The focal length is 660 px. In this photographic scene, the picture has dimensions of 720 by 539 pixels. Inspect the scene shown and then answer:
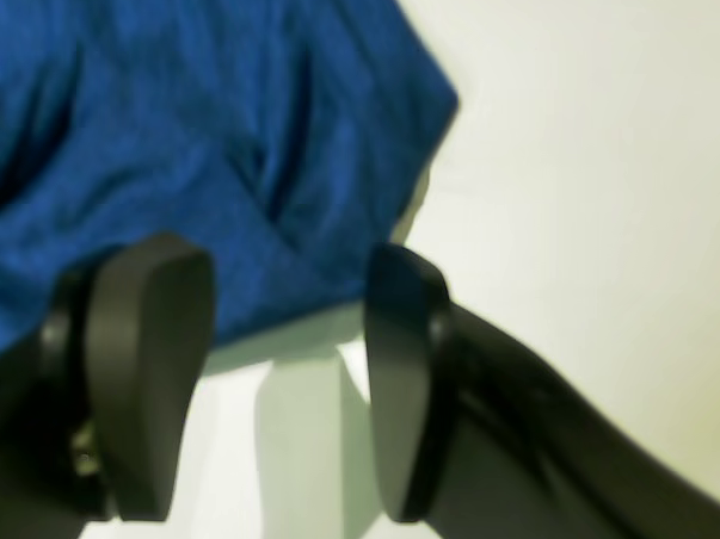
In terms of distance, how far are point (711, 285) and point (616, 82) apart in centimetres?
5.0

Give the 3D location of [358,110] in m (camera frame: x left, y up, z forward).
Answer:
(0.001, 0.040, 0.170)

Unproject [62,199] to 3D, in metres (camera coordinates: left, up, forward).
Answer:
(0.087, 0.020, 0.186)

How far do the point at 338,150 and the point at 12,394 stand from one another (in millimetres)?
110

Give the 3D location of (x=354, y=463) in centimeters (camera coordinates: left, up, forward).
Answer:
(0.2, -4.5, 14.8)

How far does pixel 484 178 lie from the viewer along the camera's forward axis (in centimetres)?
15.7

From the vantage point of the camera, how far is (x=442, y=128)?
163 millimetres

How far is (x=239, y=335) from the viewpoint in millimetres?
163

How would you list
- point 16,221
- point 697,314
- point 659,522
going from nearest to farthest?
1. point 659,522
2. point 697,314
3. point 16,221

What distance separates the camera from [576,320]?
14.5 centimetres

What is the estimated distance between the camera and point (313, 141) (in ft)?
0.561

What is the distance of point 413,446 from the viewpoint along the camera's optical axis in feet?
0.286

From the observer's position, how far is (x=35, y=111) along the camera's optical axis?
18.9cm

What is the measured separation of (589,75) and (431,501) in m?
0.109

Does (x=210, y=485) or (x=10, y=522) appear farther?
(x=210, y=485)

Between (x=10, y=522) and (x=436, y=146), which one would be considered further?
(x=436, y=146)

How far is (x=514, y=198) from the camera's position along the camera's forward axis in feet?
0.507

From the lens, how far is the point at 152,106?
186 millimetres

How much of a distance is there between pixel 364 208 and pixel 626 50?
6.8 cm

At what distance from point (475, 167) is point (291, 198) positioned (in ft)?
0.151

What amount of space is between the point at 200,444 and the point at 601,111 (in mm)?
122

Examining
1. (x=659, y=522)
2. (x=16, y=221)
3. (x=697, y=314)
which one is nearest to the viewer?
(x=659, y=522)

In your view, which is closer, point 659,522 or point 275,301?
point 659,522
